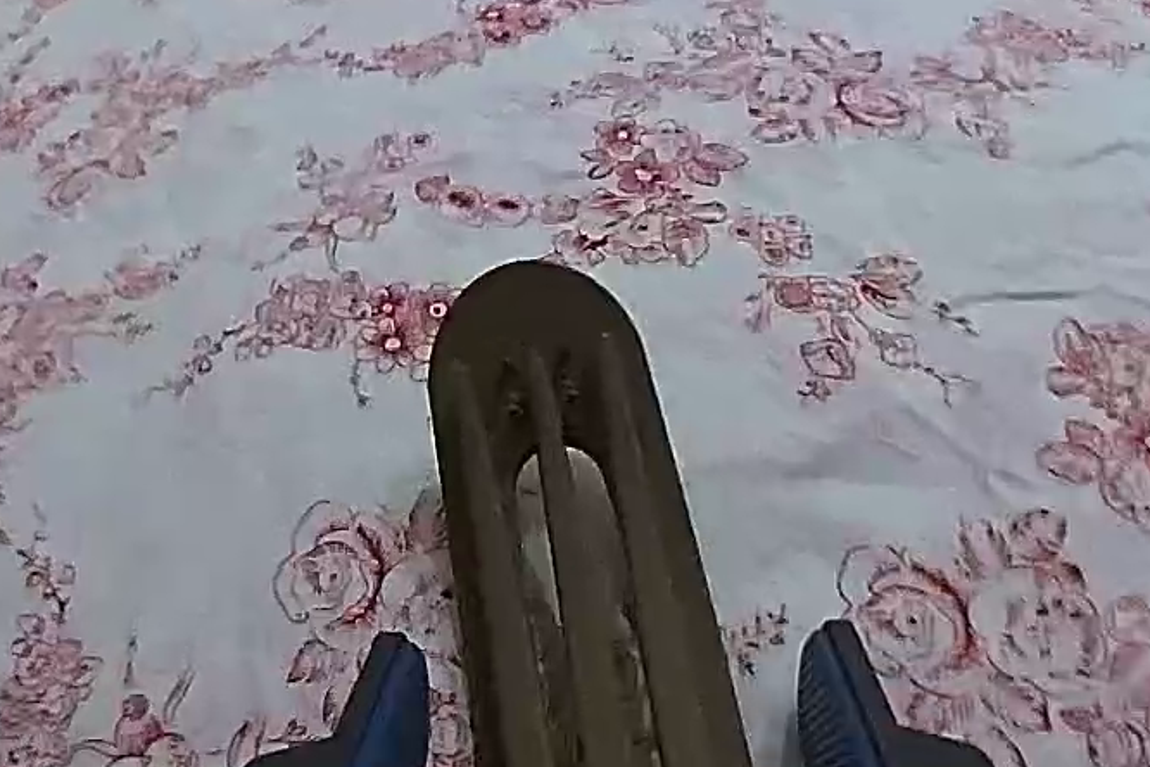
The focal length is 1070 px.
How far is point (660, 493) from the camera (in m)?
0.13
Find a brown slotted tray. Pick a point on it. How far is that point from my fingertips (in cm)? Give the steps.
Where the fingertips would meet: pixel (630, 690), depth ≈ 12.9 cm
Brown slotted tray: pixel (605, 705), depth ≈ 11.6 cm
Ahead = object depth − fingertip depth = 11.6 − 12.9 = -1.3 cm
Right of the fingertips ≈ -0.3 cm
Down from the fingertips ≈ -0.2 cm
Total distance = √(ahead² + right² + down²) = √((-1.3)² + (-0.3)² + (-0.2)²) = 1.3 cm
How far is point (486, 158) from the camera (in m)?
0.20
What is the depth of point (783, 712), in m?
0.13
